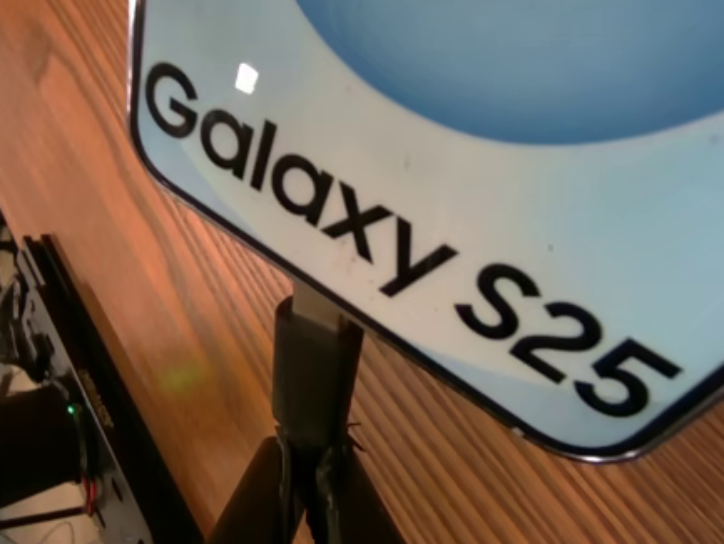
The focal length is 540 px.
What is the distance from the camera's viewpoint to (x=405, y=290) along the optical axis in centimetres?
5.7

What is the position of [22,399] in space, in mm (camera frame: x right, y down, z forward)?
(-203, 76, 305)

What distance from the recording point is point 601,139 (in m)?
0.044

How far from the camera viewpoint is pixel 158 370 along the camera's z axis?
31.3 cm

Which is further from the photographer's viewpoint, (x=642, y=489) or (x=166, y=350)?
(x=166, y=350)

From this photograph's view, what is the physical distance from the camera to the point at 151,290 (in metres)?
0.305

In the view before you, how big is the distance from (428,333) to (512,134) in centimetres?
2.3

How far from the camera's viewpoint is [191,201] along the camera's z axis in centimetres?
6.7

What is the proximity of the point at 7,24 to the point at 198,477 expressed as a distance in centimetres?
37.4

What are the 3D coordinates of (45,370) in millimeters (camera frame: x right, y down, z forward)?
(-212, 66, 344)

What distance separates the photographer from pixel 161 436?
32.1 cm

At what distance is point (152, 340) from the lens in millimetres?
312

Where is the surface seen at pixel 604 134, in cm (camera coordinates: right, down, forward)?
(1.9, -1.1, 4.4)

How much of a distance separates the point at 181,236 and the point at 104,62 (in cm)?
12.5

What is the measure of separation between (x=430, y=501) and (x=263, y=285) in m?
0.112

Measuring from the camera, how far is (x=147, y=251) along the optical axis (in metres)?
0.303

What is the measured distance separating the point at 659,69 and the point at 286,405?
0.068 meters

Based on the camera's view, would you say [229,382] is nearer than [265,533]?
No

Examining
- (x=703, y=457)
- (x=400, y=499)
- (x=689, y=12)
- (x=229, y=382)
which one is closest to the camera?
(x=689, y=12)

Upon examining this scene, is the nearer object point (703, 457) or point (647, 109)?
point (647, 109)

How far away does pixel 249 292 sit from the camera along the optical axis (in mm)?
249

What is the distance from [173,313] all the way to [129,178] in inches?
3.33

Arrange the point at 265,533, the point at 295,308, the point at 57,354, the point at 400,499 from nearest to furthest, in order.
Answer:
the point at 265,533, the point at 295,308, the point at 400,499, the point at 57,354
